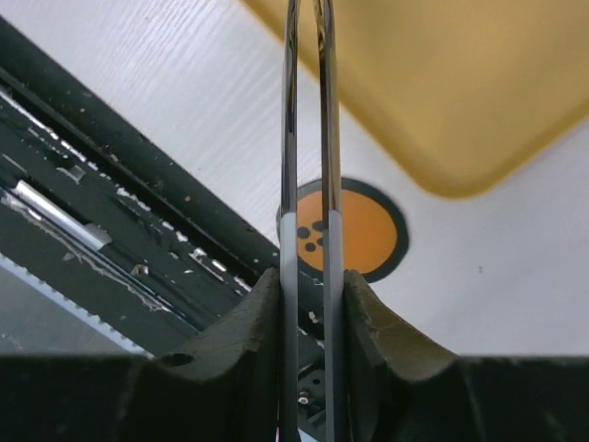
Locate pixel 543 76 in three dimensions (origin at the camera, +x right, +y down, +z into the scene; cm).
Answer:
(13.8, -8.0, 23.0)

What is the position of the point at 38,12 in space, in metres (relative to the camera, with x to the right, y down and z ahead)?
(-0.147, -0.120, 0.255)

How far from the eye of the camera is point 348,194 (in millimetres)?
280

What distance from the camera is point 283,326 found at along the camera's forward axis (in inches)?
4.75

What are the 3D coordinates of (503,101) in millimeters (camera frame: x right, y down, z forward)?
(119, -68, 239)

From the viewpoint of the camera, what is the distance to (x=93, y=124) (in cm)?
28.7

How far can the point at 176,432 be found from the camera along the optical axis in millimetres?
47

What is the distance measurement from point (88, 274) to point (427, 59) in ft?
0.925

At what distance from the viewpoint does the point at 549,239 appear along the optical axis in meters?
0.276

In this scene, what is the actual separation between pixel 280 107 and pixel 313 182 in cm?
5.1

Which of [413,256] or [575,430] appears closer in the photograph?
[575,430]

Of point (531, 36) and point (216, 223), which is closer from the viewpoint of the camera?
point (531, 36)

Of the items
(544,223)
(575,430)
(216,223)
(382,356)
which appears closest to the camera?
(575,430)

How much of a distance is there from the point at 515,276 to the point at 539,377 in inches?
11.60

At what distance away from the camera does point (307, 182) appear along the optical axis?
0.920 ft

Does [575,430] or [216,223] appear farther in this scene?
[216,223]

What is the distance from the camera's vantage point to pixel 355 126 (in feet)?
0.848

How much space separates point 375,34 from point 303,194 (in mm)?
106

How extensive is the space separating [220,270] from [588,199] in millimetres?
252

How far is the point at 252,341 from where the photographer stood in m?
0.086

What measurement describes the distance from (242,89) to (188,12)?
50mm

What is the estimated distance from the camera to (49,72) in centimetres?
27.3

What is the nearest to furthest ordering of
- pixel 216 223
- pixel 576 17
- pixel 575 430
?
pixel 575 430 < pixel 576 17 < pixel 216 223
